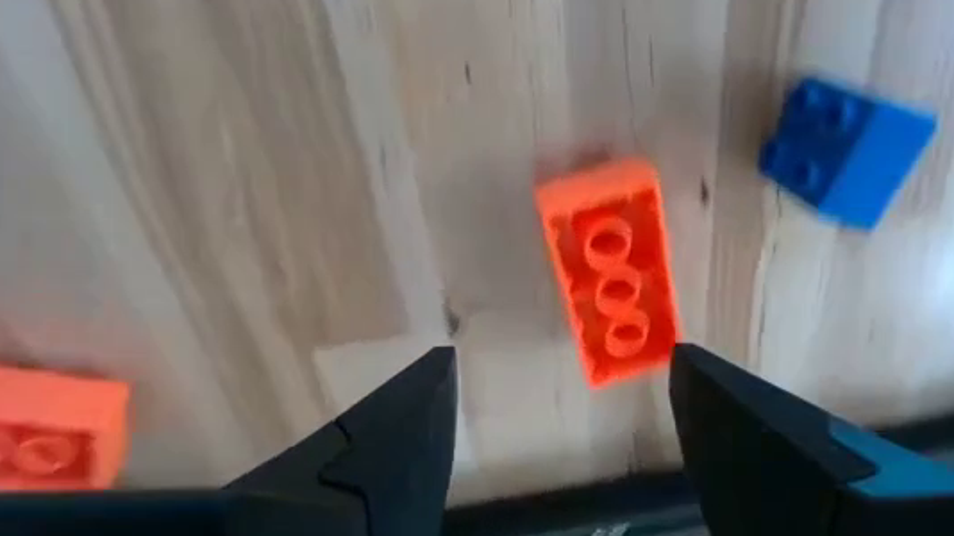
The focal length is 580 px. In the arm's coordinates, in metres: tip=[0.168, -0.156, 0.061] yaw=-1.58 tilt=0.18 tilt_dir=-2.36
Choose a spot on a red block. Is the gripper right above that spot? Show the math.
Red block: at (613, 286)
Where the gripper would land: (513, 214)
Error right in the picture ≈ 0.027 m
Error up in the picture ≈ -0.016 m
Picture right, in the arm's axes = (cos(yaw), sin(yaw)) = (cos(-1.58), sin(-1.58)) = (-0.009, -1.000)
Picture up, in the arm's axes = (-sin(yaw), cos(yaw)) = (1.000, -0.009)
Move = error right × picture right + error up × picture up = 0.027 × (-0.009, -1.000) + (-0.016) × (1.000, -0.009) = (-0.016, -0.027) m
Goal = tip + move = (0.168, -0.156) + (-0.016, -0.027) = (0.152, -0.183) m
Distance to move = √((-0.016)² + (-0.027)²) = 0.031 m
Lined up (within 0.02 m)? 0.031 ≥ 0.02, so no
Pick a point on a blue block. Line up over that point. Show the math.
Blue block: at (847, 149)
Where the gripper would land: (513, 214)
Error right in the picture ≈ 0.082 m
Error up in the picture ≈ 0.027 m
Picture right, in the arm's axes = (cos(yaw), sin(yaw)) = (cos(-1.58), sin(-1.58)) = (-0.009, -1.000)
Picture up, in the arm's axes = (-sin(yaw), cos(yaw)) = (1.000, -0.009)
Move = error right × picture right + error up × picture up = 0.082 × (-0.009, -1.000) + 0.027 × (1.000, -0.009) = (0.026, -0.082) m
Goal = tip + move = (0.168, -0.156) + (0.026, -0.082) = (0.194, -0.238) m
Distance to move = √(0.026² + (-0.082)²) = 0.086 m
Lined up already (within 0.02 m)? 0.086 ≥ 0.02, so no
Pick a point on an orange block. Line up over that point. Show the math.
Orange block: at (22, 427)
Where the gripper would land: (513, 214)
Error right in the picture ≈ -0.147 m
Error up in the picture ≈ -0.050 m
Picture right, in the arm's axes = (cos(yaw), sin(yaw)) = (cos(-1.58), sin(-1.58)) = (-0.009, -1.000)
Picture up, in the arm's axes = (-sin(yaw), cos(yaw)) = (1.000, -0.009)
Move = error right × picture right + error up × picture up = -0.147 × (-0.009, -1.000) + (-0.050) × (1.000, -0.009) = (-0.049, 0.147) m
Goal = tip + move = (0.168, -0.156) + (-0.049, 0.147) = (0.119, -0.009) m
Distance to move = √((-0.049)² + 0.147²) = 0.155 m
Lined up already (within 0.02 m)? 0.155 ≥ 0.02, so no
